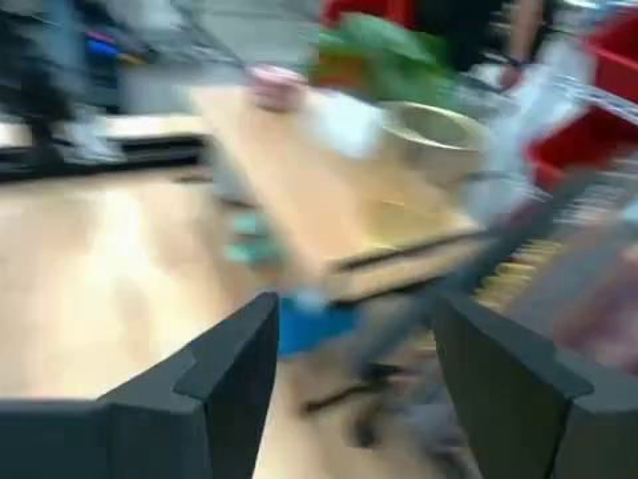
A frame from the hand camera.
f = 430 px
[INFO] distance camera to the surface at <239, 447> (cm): 7.2
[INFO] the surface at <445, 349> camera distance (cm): 9.6
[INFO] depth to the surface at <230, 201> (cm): 61.6
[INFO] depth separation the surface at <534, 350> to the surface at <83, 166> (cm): 52.6
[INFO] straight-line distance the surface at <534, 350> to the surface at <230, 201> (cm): 57.0
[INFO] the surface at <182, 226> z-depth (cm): 55.9
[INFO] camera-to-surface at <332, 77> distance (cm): 43.6
